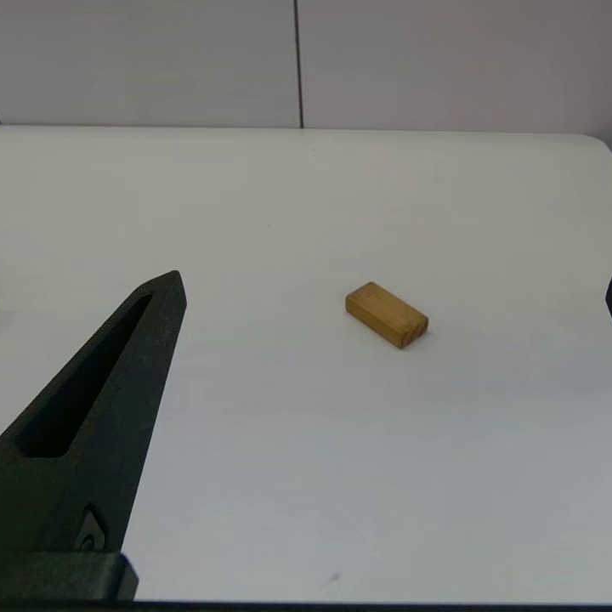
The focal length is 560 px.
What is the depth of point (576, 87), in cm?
61.7
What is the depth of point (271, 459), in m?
0.333
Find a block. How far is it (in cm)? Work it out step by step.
Pixel: (378, 308)
Opposite edges: (352, 292), (419, 336)
Apparent size = √((419 - 352)² + (336 - 292)²) = 80 px
Physical size ≈ 6.0 cm
Distance from the camera = focal length × physical size / apparent size = 560 × 6.0 / 80 = 42.0 cm
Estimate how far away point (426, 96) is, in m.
0.634
